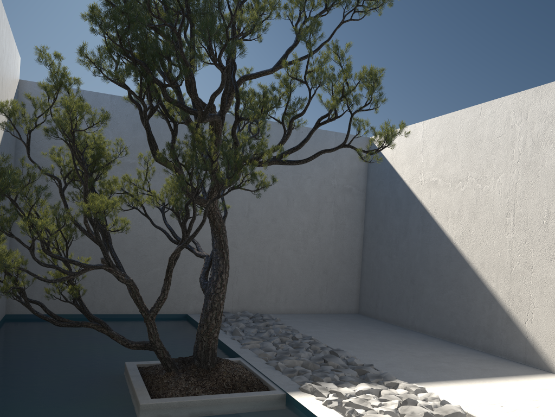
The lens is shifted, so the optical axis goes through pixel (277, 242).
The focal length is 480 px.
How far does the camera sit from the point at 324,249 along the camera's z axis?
23.7ft

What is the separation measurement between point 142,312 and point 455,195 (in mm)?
4019

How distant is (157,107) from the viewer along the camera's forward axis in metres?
2.84

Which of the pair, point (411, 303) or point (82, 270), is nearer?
point (82, 270)

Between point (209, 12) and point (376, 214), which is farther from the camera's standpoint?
point (376, 214)

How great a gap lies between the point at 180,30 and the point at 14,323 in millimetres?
4324

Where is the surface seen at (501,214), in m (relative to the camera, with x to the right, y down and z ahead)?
(2.38, -0.31, 5.09)

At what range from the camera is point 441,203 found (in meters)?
5.93

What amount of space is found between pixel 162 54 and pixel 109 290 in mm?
4148

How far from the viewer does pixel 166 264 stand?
633cm

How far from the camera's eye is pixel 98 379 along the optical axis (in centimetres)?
357

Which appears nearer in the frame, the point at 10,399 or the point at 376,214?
the point at 10,399

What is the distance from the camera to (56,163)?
10.7 ft

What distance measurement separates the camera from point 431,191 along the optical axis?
20.1ft

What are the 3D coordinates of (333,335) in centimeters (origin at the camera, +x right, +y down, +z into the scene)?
(66, 107, 561)

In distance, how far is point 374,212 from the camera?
23.8 ft

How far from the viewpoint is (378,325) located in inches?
256

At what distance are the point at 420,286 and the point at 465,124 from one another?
6.81ft

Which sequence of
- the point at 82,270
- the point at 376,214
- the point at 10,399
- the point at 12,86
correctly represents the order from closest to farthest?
the point at 82,270
the point at 10,399
the point at 12,86
the point at 376,214

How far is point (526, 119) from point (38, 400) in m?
4.98

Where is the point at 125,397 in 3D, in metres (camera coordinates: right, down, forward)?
(-1.02, 1.04, 3.23)

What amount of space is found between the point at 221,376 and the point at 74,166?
176 cm

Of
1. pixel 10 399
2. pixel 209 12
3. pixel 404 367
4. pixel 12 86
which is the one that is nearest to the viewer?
pixel 209 12
